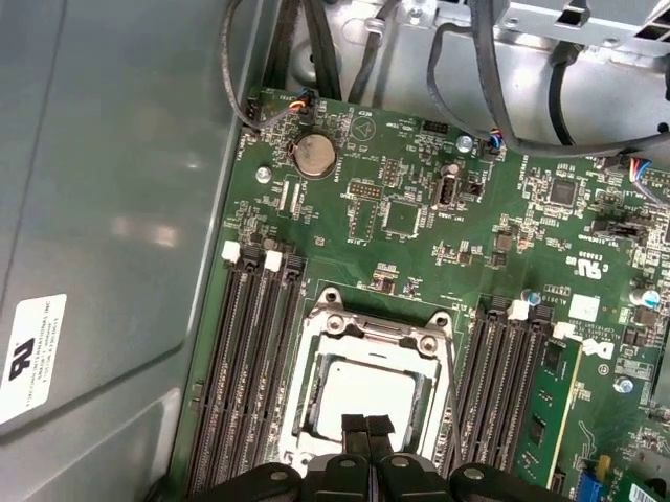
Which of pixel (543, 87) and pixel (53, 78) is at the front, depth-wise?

Pixel (53, 78).

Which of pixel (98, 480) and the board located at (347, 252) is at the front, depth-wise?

Pixel (98, 480).

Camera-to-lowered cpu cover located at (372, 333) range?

Approximately 7.8 in.

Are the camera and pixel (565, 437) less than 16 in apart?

Yep.

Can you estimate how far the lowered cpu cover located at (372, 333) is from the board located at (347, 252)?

Approximately 1.6 in.

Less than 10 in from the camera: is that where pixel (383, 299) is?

Yep.

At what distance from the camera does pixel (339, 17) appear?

Approximately 8.7 in.

